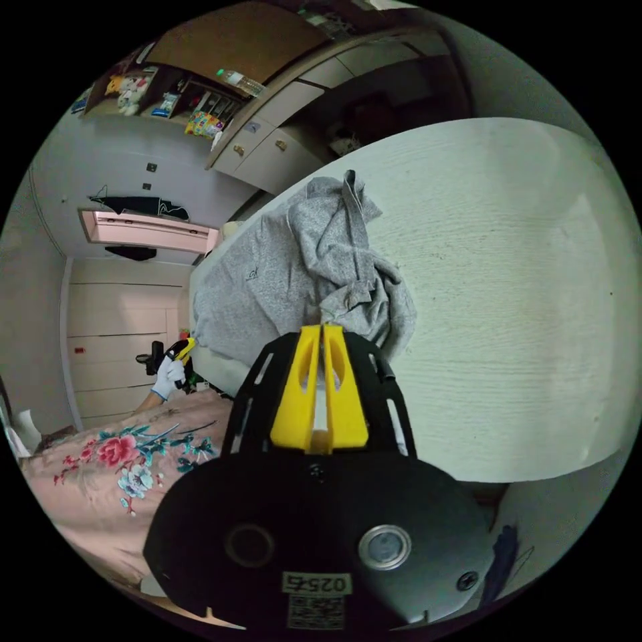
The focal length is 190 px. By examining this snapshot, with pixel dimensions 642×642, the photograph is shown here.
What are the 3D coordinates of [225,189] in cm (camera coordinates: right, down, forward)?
(-85.6, -124.8, 129.8)

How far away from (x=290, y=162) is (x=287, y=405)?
3.428 feet

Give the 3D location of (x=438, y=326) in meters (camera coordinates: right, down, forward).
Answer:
(0.104, -0.003, 0.150)

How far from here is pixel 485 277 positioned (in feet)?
0.40

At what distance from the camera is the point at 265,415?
2.62 inches

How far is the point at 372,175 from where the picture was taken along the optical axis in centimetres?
17.3

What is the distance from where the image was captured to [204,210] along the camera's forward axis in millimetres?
1525

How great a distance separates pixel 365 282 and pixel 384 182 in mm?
123

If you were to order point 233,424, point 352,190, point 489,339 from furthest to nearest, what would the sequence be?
point 352,190 → point 489,339 → point 233,424

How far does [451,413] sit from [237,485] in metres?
0.18

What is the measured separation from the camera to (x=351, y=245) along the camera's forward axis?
183 mm

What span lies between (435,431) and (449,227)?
19.1cm

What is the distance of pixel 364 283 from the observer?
0.541 ft

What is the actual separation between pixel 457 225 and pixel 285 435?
201mm

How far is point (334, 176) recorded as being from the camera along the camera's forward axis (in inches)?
7.97

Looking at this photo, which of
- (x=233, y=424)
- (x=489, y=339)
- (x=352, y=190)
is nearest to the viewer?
(x=233, y=424)

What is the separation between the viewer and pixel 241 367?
0.36m

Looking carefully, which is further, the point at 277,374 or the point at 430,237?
the point at 430,237

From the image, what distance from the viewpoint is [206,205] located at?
1459 mm

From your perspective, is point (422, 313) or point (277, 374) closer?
point (277, 374)

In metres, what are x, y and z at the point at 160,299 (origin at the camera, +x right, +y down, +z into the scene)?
(-2.449, -0.461, 2.253)

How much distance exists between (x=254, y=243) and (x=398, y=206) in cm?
23.0
